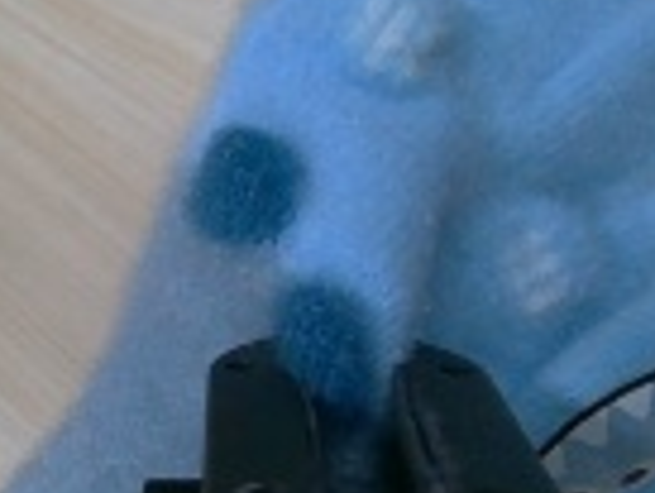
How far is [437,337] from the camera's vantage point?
0.10 meters

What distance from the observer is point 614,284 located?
0.10 metres

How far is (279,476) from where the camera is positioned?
7.4 cm

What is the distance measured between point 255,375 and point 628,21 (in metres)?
0.05

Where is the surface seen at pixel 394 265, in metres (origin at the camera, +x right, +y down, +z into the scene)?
(0.005, 0.002, 0.090)

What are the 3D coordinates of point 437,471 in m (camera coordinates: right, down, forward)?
(0.008, 0.017, 0.077)

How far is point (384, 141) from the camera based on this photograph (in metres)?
0.09

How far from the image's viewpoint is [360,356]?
0.296 ft

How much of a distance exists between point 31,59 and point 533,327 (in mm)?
155

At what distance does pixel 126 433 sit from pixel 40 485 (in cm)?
1.0

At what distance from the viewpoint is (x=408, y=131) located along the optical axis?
0.311 ft

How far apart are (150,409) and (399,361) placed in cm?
2.3

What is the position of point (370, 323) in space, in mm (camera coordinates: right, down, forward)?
(3, 7, 89)

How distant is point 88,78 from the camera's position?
220 millimetres

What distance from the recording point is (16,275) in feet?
0.68

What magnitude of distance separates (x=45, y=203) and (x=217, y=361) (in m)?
0.13

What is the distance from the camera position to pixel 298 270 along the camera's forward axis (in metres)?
0.09
